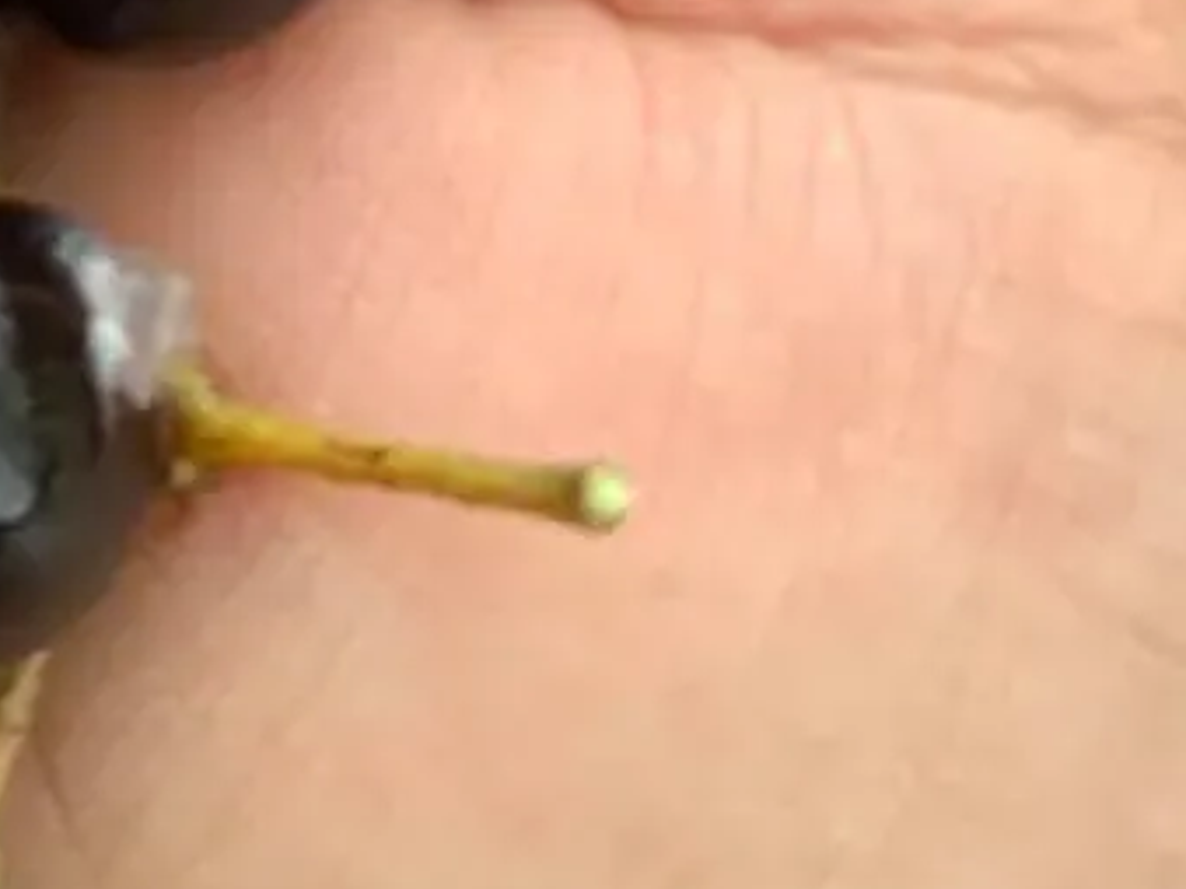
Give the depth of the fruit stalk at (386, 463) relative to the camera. 17.2 cm
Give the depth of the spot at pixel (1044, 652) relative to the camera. 18.5 cm
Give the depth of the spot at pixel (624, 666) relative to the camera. 18.2 cm
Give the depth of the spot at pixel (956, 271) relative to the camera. 18.6 cm
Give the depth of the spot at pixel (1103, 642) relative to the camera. 18.5 cm
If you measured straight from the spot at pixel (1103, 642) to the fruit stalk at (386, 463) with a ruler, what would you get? 2.5 cm
